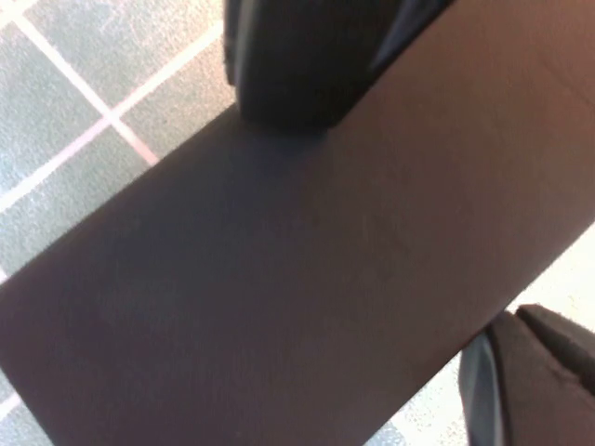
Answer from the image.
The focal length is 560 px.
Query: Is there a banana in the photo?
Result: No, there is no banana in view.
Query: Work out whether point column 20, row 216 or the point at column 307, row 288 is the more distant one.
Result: point column 20, row 216
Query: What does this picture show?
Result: A close-up of a large, dark brown, flat-sided object lying diagonally over a surface with grey tiles and pale lines, with dark gripper parts at the edges.
